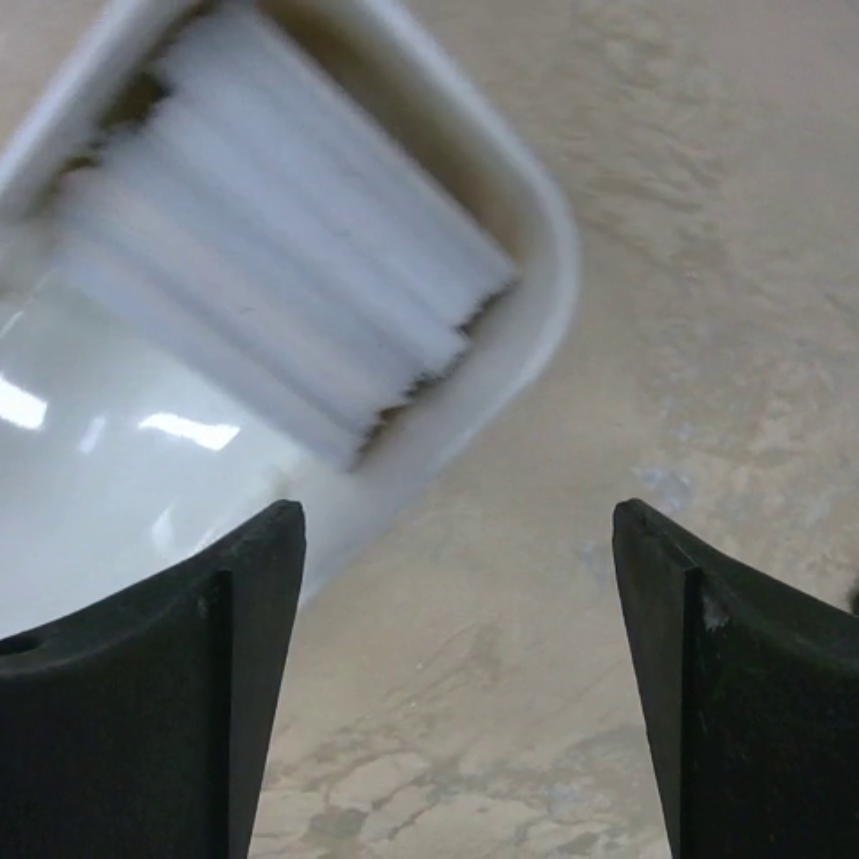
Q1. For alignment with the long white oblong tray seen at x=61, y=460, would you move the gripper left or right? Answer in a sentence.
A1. The long white oblong tray seen at x=61, y=460 is positioned to the gripper's left.

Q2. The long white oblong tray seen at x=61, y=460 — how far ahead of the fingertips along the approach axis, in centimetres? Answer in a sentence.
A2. The remaining forward travel before the fingers are even with the long white oblong tray seen at x=61, y=460 is 5.0 centimetres.

